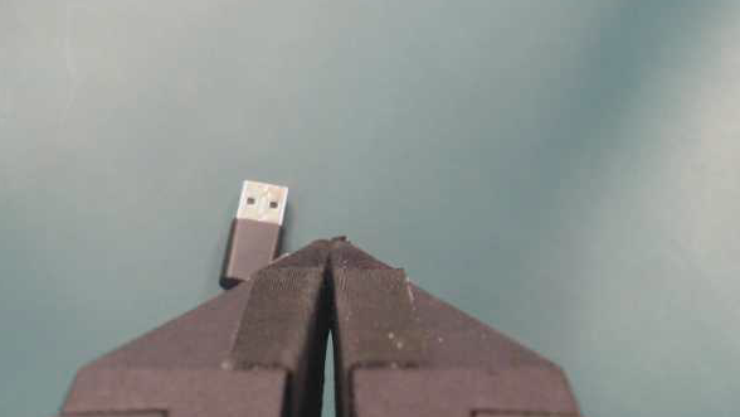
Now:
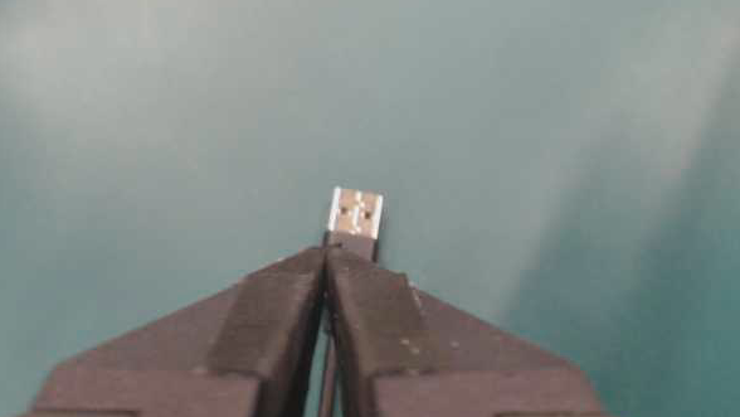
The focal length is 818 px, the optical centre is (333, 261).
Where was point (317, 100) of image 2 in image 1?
[227, 105]
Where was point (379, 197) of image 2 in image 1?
[285, 188]
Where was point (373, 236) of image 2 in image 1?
[278, 223]
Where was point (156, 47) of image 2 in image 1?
[74, 57]
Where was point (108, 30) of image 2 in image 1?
[28, 42]
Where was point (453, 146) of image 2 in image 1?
[355, 146]
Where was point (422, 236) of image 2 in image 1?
[326, 224]
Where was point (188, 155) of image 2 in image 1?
[102, 152]
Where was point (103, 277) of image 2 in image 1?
[17, 260]
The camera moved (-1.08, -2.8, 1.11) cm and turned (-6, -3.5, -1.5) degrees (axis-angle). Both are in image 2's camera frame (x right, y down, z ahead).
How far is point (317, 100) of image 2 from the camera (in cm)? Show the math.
In image 1: (227, 105)
Lens distortion: small
Corrected for the turn = (227, 105) rotated by (6, 3.5, 1.5) degrees = (281, 13)
Shift in y = 13 - 100 = -87 px
Pixels from centre = 13 - 261 = -248 px
Depth = (focal length * move down - pixels from centre * move ahead) / shift = (818 * (-2.8) - (-248) * 1.11) / (-87) = (-2290.4 - (-275.28)) / (-87) = -2015.12 / (-87) = 23.2 cm
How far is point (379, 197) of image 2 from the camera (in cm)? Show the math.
In image 1: (285, 188)
Lens distortion: small
Corrected for the turn = (285, 188) rotated by (6, 3.5, 1.5) degrees = (338, 100)
Shift in y = 100 - 197 = -97 px
Pixels from centre = 100 - 261 = -161 px
Depth = (focal length * move down - pixels from centre * move ahead) / shift = (818 * (-2.8) - (-161) * 1.11) / (-97) = (-2290.4 - (-178.71)) / (-97) = -2111.69 / (-97) = 21.8 cm
